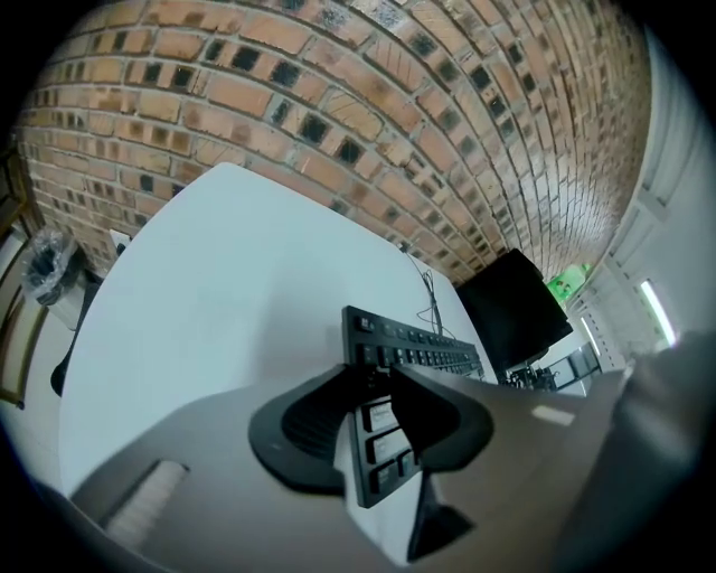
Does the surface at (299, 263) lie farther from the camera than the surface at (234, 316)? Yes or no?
Yes
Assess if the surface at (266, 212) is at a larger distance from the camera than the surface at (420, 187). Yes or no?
No
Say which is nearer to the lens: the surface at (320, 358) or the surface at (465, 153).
The surface at (320, 358), I think.
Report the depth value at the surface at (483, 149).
The surface at (483, 149) sits about 10.8 inches away.
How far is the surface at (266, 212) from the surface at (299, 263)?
4.2 inches
